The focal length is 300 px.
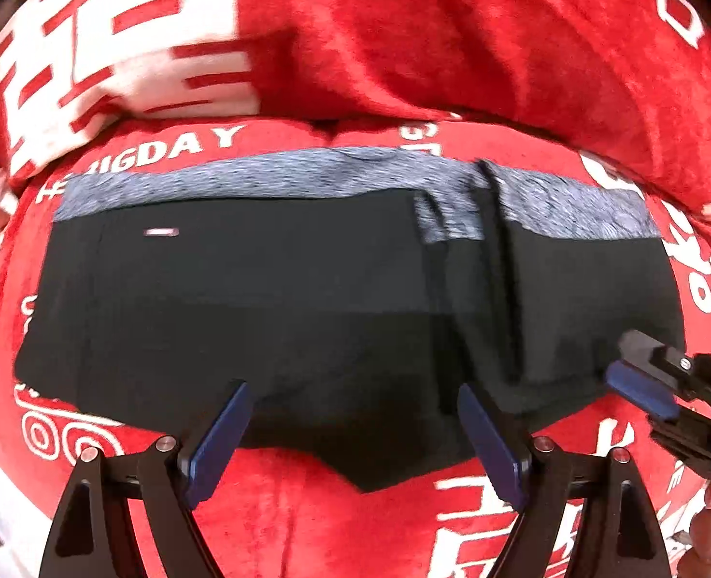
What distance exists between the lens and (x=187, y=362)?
0.156m

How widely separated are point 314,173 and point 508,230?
13.1cm

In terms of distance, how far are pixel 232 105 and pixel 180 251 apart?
0.533 feet

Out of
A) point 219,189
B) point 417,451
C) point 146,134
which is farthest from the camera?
point 146,134

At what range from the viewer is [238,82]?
0.191m

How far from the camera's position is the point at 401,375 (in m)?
0.162

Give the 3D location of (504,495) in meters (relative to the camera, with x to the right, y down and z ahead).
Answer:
(0.041, 0.056, 0.060)

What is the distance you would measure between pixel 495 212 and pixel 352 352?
12.5 centimetres

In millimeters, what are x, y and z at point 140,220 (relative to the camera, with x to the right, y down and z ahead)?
(-152, -51, 168)

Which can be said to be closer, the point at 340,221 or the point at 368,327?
the point at 368,327

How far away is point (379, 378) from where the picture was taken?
16.1cm

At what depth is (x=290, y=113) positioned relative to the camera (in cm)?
24.8

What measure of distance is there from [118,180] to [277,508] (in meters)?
0.271

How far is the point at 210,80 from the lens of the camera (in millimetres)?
179

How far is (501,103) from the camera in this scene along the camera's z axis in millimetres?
214

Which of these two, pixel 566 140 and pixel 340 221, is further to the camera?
pixel 566 140

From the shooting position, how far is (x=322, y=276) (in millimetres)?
180
